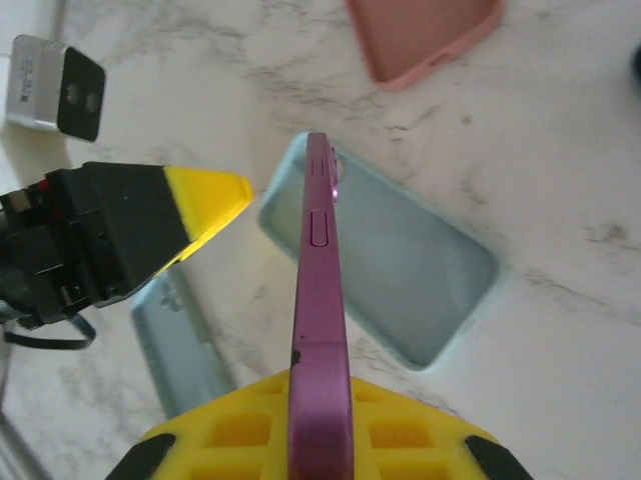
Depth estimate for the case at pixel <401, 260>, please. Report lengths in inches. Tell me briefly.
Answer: The depth is 8.3 inches.
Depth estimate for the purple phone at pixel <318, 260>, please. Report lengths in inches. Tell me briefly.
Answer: The depth is 3.4 inches.
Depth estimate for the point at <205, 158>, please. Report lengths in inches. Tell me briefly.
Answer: The depth is 12.7 inches.
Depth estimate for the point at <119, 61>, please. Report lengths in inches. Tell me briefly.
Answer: The depth is 17.0 inches.
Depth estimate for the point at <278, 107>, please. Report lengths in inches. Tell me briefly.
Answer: The depth is 10.9 inches.
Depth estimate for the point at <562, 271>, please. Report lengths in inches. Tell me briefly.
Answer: The depth is 6.5 inches.
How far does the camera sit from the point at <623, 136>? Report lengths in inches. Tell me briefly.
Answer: The depth is 6.2 inches.
